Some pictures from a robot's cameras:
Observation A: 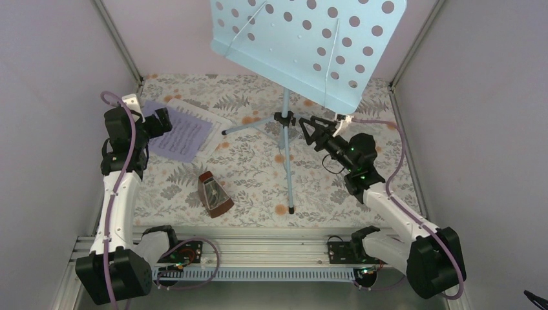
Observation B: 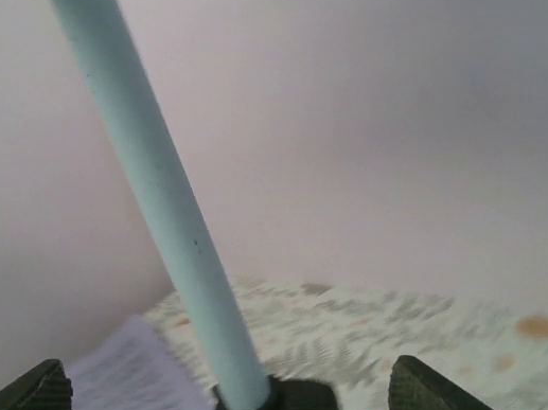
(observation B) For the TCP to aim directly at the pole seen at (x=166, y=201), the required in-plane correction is 1 inch to the left and 1 inch up.
